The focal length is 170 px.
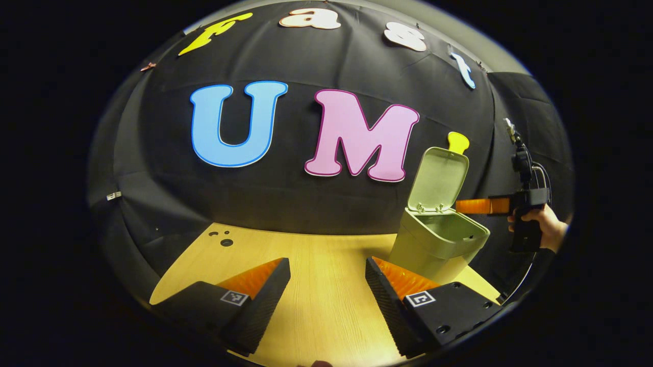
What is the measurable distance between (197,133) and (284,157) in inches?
12.79

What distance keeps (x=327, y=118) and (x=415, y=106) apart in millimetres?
327

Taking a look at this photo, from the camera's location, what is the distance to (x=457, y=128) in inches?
19.06

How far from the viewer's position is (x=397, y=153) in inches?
20.30

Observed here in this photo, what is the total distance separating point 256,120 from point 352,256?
2.018ft

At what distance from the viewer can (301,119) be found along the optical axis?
0.437 metres

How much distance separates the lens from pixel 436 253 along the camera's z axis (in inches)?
9.67

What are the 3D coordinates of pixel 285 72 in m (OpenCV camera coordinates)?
(-0.122, -0.393, 0.367)

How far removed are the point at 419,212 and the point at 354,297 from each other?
0.335 m

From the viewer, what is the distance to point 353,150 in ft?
1.623

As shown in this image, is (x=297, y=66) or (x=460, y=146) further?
(x=460, y=146)

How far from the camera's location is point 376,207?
24.10 inches

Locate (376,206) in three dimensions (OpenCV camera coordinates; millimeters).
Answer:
(194, 87, 609)

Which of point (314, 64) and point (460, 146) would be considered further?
point (460, 146)

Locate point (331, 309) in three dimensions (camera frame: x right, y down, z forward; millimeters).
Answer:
(13, 365, 312)

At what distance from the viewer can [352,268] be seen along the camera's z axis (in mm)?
486

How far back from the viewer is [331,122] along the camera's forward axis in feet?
1.475

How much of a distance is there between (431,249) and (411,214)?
123 mm

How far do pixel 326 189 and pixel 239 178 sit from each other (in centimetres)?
30.4

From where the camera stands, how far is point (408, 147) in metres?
0.511

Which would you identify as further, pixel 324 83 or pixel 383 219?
pixel 383 219
